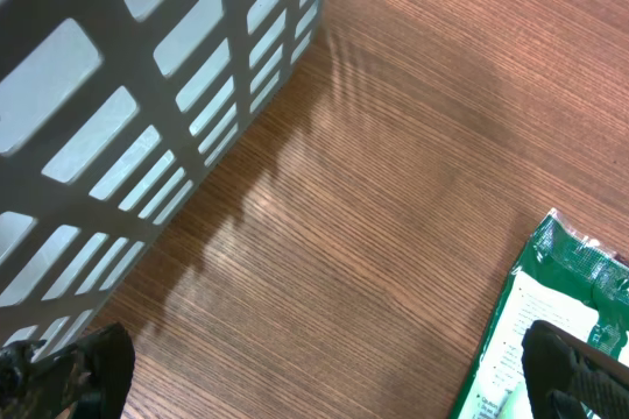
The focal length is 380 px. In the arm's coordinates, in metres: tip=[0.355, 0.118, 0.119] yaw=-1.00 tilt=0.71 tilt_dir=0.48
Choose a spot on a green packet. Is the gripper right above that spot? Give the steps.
Green packet: at (574, 286)
Spot straight below the gripper: (310, 322)
Offset right in the picture: about 0.162 m
Offset up in the picture: about 0.022 m
Picture right, in the arm's axes = (cos(yaw), sin(yaw)) = (cos(-1.00), sin(-1.00)) = (0.540, -0.841)
Picture up, in the arm's axes = (-sin(yaw), cos(yaw)) = (0.841, 0.540)
Move = offset right * picture right + offset up * picture up = 0.162 * (0.540, -0.841) + 0.022 * (0.841, 0.540) = (0.106, -0.124) m
New position = tip + move = (0.355, 0.118) + (0.106, -0.124) = (0.461, -0.006) m
Distance to move = sqrt(0.106^2 + (-0.124)^2) = 0.163 m
Lined up (within 0.02 m)? 0.163 >= 0.02, so no
